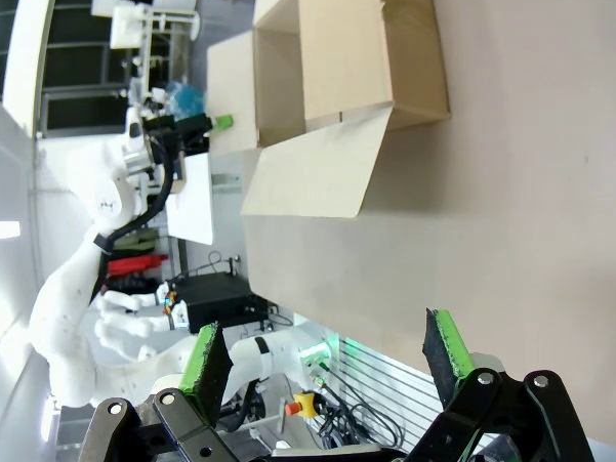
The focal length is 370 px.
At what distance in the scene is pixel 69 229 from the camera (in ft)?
15.476

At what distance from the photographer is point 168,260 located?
17.713ft

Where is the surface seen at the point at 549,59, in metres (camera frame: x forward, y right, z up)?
(0.305, 0.252, 0.181)

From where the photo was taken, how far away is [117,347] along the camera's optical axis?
2.432m

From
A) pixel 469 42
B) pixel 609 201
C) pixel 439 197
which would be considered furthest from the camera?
pixel 439 197

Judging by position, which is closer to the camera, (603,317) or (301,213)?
(603,317)

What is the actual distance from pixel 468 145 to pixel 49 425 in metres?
5.002

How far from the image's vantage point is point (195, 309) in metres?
2.599

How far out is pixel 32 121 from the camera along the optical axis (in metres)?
4.156

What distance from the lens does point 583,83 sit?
27.7 cm

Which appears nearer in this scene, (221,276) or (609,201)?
(609,201)

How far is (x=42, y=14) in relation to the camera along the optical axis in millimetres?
3925

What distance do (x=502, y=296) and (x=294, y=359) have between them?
2.108 feet

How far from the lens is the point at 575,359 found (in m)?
0.306

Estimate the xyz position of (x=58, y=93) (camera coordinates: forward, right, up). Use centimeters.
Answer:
(449.0, -373.8, 208.8)

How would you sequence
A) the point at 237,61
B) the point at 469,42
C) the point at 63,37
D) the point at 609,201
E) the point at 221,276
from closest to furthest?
1. the point at 609,201
2. the point at 469,42
3. the point at 237,61
4. the point at 221,276
5. the point at 63,37

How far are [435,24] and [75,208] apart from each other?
5616mm

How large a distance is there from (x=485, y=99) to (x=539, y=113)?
2.93 inches

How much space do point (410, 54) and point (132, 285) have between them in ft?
18.050

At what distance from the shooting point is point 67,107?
4587 mm

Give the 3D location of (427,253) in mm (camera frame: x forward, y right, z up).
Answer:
(493, 164, -30)

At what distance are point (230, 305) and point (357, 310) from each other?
7.354 ft
